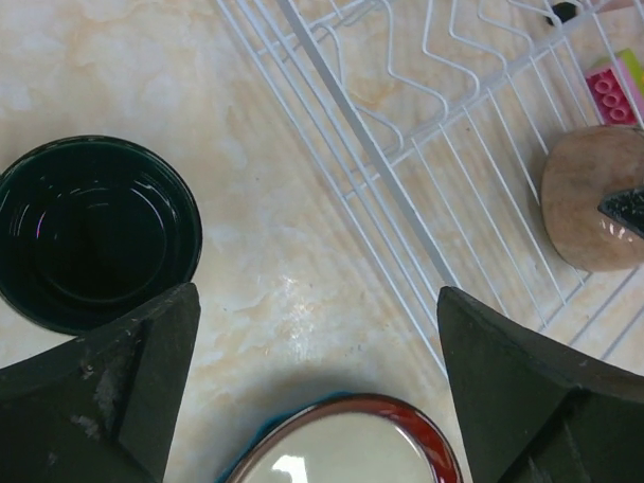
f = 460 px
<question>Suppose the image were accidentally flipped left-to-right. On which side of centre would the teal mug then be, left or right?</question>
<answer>Right</answer>
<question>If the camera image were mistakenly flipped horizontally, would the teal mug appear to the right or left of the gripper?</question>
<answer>Right</answer>
